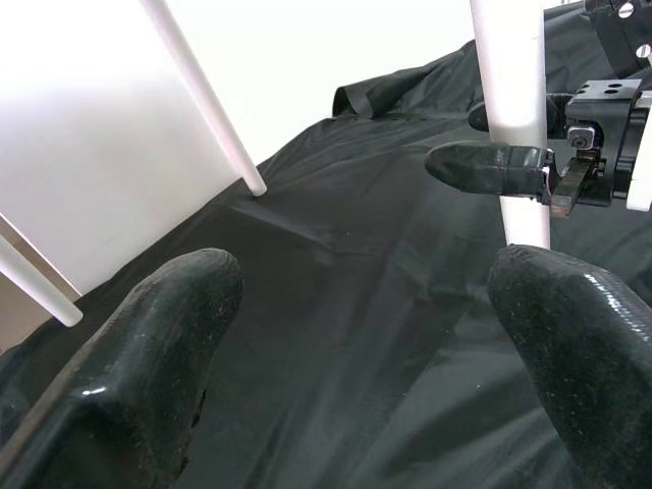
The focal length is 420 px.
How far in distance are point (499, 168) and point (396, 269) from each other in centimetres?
20.3

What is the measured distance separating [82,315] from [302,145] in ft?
1.33

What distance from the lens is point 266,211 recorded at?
1.890ft

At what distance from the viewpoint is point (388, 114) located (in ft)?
2.36

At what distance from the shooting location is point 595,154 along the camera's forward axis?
0.686ft

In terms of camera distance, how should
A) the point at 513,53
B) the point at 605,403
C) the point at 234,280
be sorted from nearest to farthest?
the point at 605,403 → the point at 234,280 → the point at 513,53

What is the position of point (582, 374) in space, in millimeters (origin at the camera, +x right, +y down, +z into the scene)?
(41, 22, 68)

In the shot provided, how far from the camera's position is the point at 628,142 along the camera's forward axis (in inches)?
7.74

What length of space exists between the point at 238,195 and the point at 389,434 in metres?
0.46

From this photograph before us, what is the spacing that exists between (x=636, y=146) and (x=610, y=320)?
0.572 ft

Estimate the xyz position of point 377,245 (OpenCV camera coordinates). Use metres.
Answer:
(0.049, 0.003, 0.433)

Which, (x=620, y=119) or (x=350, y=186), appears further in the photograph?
(x=350, y=186)

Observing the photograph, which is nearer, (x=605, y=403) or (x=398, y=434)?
(x=605, y=403)

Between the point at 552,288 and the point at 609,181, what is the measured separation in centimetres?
16.8

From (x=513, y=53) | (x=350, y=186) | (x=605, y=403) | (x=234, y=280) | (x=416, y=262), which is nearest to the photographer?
(x=605, y=403)

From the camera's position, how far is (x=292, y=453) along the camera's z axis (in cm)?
28.0

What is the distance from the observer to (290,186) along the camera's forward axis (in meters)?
0.60

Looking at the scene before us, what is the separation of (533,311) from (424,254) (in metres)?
0.32

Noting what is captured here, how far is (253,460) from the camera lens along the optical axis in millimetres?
285

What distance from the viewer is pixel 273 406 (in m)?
0.32

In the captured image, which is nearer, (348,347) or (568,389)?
(568,389)

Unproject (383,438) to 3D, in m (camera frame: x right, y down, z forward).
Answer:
(0.035, 0.128, 0.269)

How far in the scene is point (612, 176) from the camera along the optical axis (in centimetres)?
20.5
